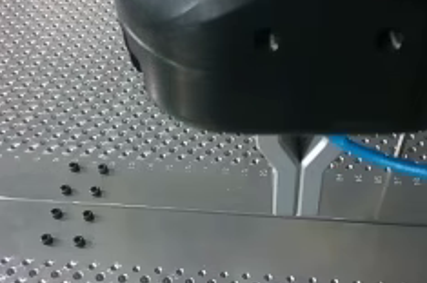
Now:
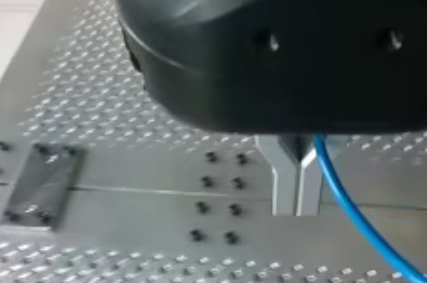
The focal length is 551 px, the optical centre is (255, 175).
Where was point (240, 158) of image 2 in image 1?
[102, 169]
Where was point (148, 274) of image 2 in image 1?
out of view
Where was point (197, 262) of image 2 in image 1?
[45, 264]
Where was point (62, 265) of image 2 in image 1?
out of view
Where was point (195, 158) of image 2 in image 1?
[58, 168]
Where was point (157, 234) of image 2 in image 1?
[11, 238]
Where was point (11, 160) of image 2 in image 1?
out of view
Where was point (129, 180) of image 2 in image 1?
out of view
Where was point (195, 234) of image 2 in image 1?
[47, 238]
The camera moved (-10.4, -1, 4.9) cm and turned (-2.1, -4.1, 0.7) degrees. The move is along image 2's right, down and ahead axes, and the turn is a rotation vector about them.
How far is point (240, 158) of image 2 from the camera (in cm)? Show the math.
Same point in image 1: (102, 169)
Lens distortion: small
Corrected for the turn = (102, 169) rotated by (2.1, 4.1, -0.7) degrees = (143, 151)
Parallax in x = 143 - 240 = -97 px
Pixels from centre = 143 - 255 = -112 px
Depth = (focal length · move right - pixels from centre · move ahead) / parallax = (551 · (-10.4) - (-112) · 4.9) / (-97) = (-5730.4 - (-548.8)) / (-97) = -5181.6 / (-97) = 53.4 cm
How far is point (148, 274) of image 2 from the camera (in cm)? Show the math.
Same point in image 1: out of view, so can't triangulate
Estimated depth ≈ 46.1 cm
